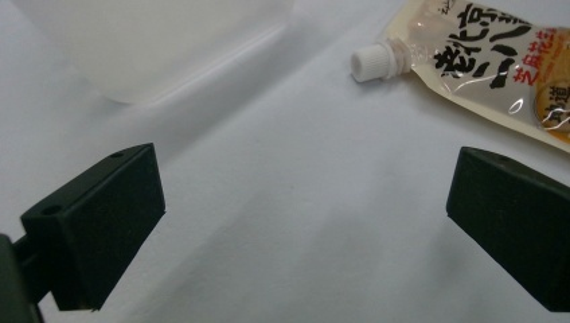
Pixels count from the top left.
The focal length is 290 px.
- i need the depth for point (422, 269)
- 4.4 in
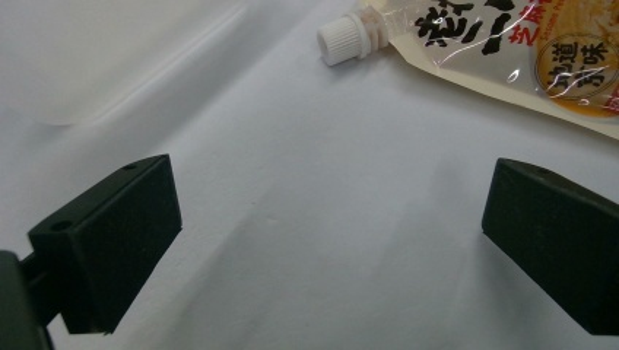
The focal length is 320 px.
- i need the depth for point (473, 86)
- 4.9 in
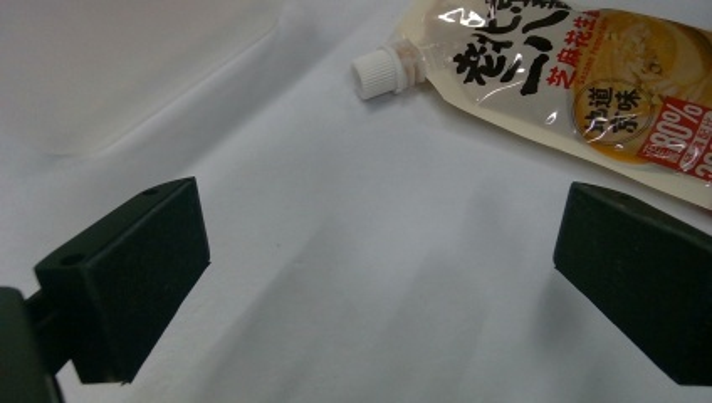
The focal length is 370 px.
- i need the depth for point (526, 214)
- 5.1 in
